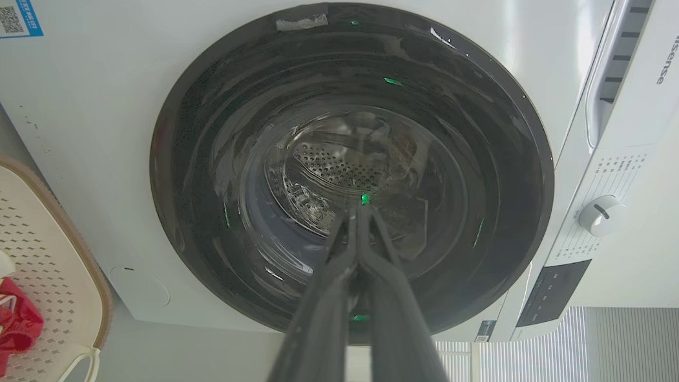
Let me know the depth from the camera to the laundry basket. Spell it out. forty centimetres
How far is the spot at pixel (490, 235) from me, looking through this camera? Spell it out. forty centimetres
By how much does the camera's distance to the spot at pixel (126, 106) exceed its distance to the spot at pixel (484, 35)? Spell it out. eleven centimetres
